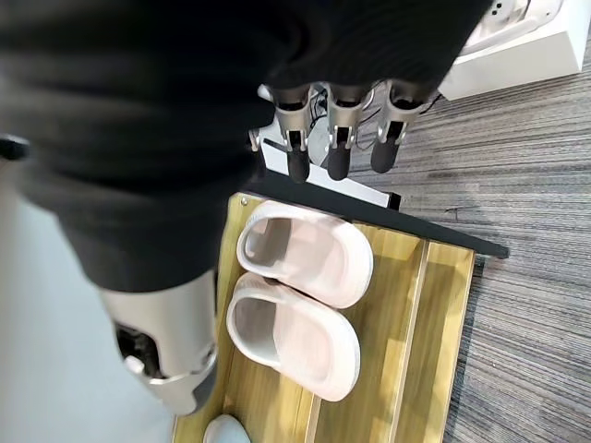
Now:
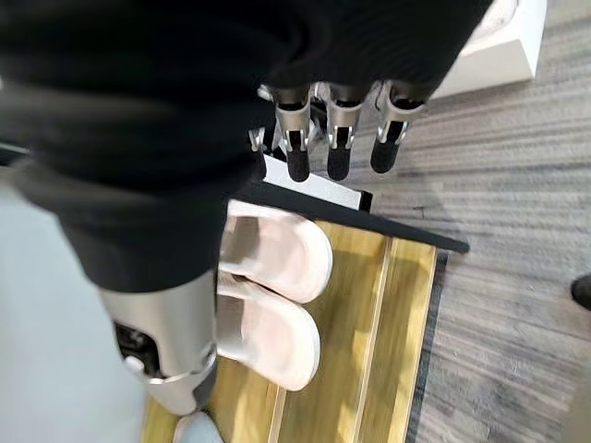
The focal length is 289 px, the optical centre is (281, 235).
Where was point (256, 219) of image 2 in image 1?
[289, 220]
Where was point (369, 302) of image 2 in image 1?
[404, 309]
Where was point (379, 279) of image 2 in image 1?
[415, 284]
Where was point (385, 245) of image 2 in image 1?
[421, 249]
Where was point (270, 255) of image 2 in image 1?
[304, 257]
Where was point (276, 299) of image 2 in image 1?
[311, 304]
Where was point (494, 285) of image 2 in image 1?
[537, 293]
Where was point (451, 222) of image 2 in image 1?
[488, 225]
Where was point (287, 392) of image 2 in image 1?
[322, 401]
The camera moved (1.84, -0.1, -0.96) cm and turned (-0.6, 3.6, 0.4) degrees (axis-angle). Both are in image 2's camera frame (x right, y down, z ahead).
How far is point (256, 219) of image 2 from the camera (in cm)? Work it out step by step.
In image 1: (289, 220)
Lens distortion: small
Corrected for the turn = (289, 220) rotated by (0.6, -3.6, -0.4) degrees = (271, 217)
Shift in x = 271 - 256 = 15 px
Pixels from centre = 271 - 281 = -10 px
Depth = (focal length * move right - pixels from centre * move ahead) / shift = (289 * 1.84 - (-10) * (-0.96)) / 15 = (531.76 - 9.6) / 15 = 522.16 / 15 = 34.8 cm
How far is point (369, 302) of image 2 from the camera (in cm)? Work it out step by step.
In image 1: (404, 309)
Lens distortion: small
Corrected for the turn = (404, 309) rotated by (0.6, -3.6, -0.4) degrees = (383, 303)
Shift in x = 383 - 369 = 14 px
Pixels from centre = 383 - 281 = 102 px
Depth = (focal length * move right - pixels from centre * move ahead) / shift = (289 * 1.84 - 102 * (-0.96)) / 14 = (531.76 - (-97.92)) / 14 = 629.68 / 14 = 45.0 cm
